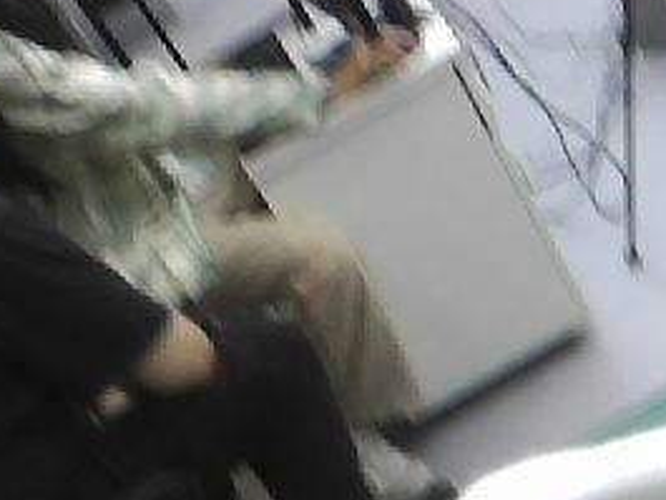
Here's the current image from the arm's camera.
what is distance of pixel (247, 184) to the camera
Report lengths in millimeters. 2248 mm
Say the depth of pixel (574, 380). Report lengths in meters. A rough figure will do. 2.28 m
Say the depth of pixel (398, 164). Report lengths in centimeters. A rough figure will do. 221 cm
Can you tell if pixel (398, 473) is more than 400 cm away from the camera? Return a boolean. false
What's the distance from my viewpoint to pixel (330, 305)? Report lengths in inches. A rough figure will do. 85 in
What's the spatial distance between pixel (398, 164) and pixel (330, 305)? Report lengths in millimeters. 281 mm
